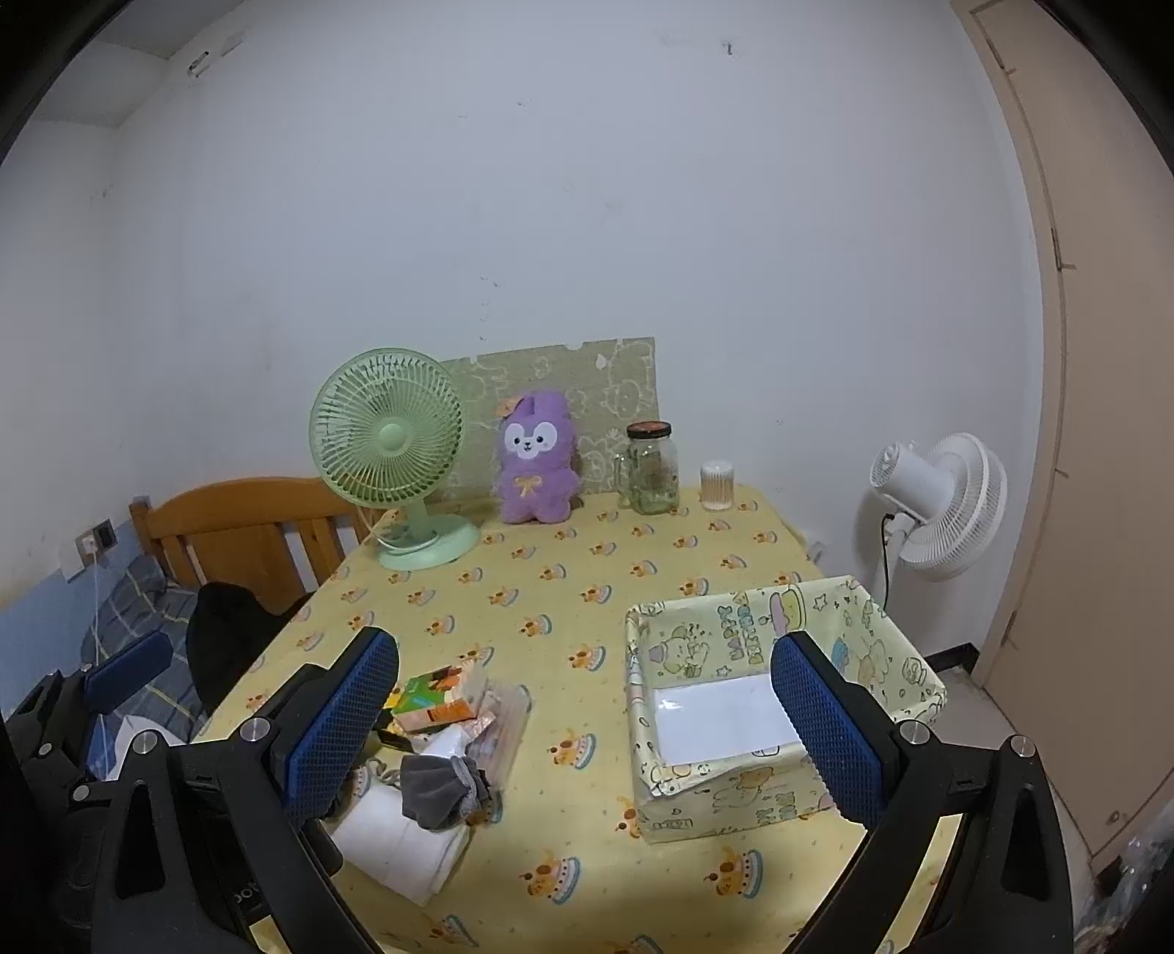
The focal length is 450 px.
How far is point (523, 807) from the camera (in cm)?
27.7
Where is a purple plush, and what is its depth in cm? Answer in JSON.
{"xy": [536, 485], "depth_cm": 73.1}
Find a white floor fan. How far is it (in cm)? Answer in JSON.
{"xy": [947, 494], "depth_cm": 61.9}
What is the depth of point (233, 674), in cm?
67.2
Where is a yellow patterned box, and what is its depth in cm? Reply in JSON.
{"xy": [719, 759], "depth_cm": 19.8}
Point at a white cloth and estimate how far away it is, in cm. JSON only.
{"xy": [409, 859], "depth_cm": 21.1}
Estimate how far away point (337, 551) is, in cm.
89.8
